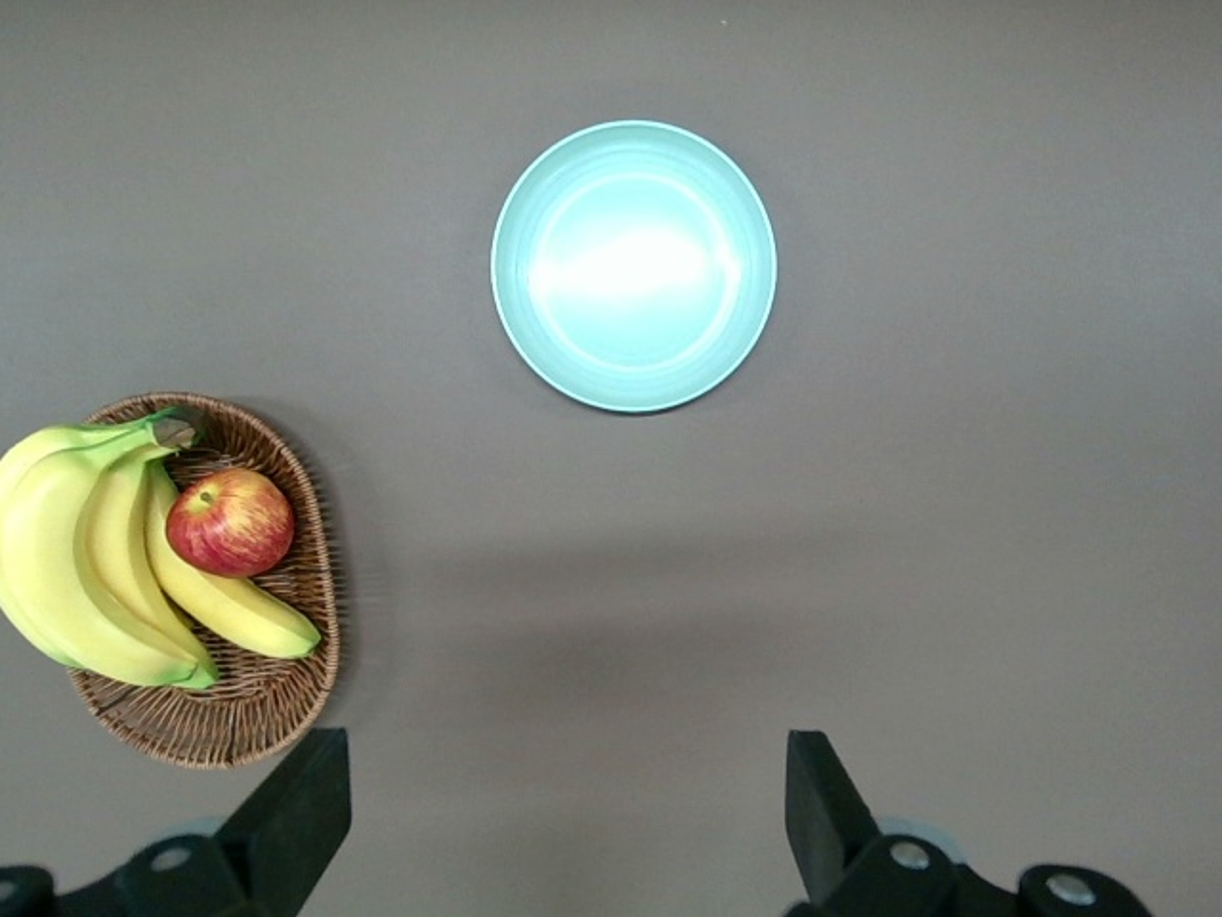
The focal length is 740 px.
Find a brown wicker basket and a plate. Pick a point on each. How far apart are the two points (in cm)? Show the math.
Brown wicker basket: at (264, 702), depth ≈ 55.1 cm
Plate: at (634, 247), depth ≈ 52.5 cm
Gap across the image ≈ 43.2 cm
Depth gap = 55.1 − 52.5 = 2.6 cm
Total distance = √(gap across the image² + depth gap²) = √(43.2² + 2.6²) = 43.3 cm
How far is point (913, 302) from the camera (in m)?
0.53
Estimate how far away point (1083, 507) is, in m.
0.55
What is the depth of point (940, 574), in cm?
55.7
